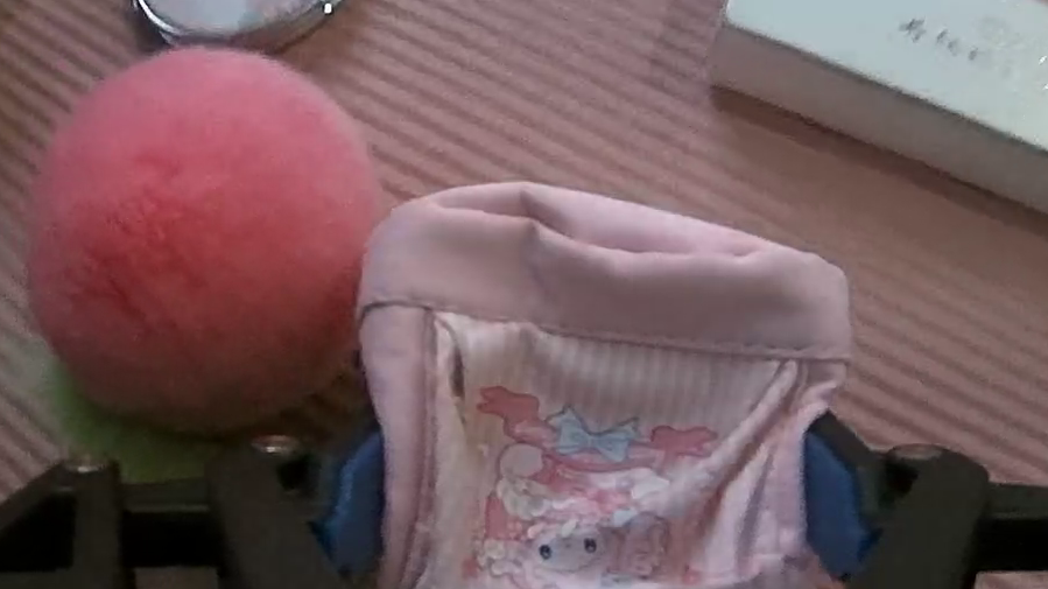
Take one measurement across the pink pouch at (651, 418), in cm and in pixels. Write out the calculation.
Actual size ≈ 6.1 cm
Opposite edges: (374, 410), (810, 424)
Apparent size = √((810 − 374)² + (424 − 410)²) = 436 px
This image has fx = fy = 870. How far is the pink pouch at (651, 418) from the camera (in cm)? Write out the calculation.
Distance = focal length × actual size ÷ apparent size = 870 × 6.1 ÷ 436 = 12.2 cm
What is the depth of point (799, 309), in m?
0.123
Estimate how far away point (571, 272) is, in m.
0.120
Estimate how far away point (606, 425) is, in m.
0.120
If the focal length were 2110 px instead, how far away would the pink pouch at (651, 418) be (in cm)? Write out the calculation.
Distance = focal length × actual size ÷ apparent size = 2110 × 6.1 ÷ 436 = 29.5 cm
